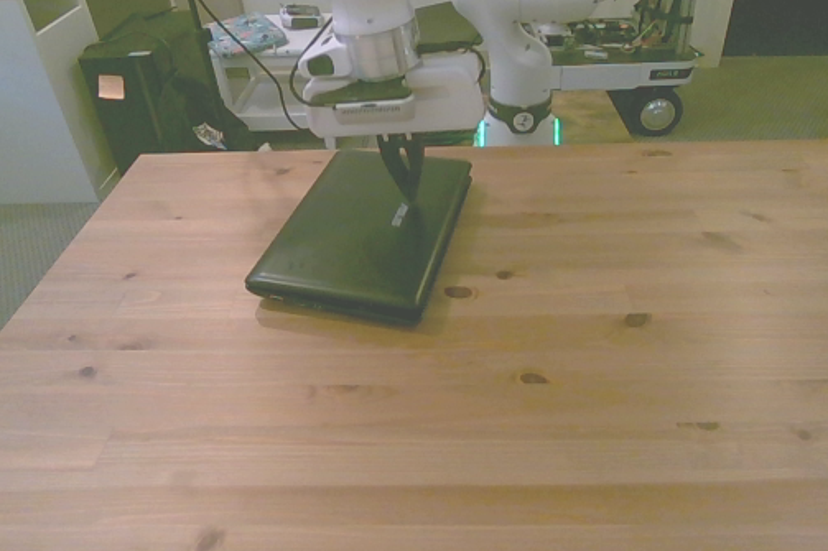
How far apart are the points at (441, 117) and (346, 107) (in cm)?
10.8
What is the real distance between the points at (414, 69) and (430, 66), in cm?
1.8
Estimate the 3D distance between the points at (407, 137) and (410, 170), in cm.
4.5
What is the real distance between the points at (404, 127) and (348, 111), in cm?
6.6
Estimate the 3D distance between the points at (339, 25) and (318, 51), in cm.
5.6
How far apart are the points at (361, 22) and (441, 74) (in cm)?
10.0
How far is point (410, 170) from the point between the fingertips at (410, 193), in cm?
4.3
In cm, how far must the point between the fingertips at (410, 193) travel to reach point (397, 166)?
4.7
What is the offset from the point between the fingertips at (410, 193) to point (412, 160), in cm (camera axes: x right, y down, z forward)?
0.3, -3.8, -4.2
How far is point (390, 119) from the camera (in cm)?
71.3
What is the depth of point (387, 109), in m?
0.707
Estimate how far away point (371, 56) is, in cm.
64.6
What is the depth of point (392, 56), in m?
0.650
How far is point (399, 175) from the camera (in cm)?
76.4
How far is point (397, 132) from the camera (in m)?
0.730
